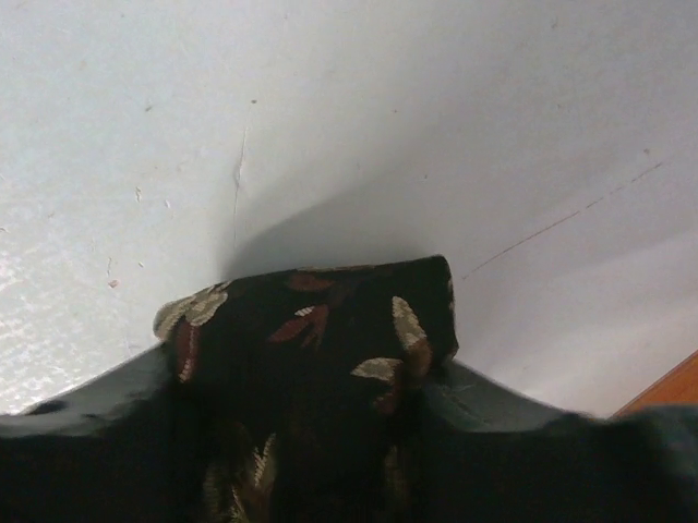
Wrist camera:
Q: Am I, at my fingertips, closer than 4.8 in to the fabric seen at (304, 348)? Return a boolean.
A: True
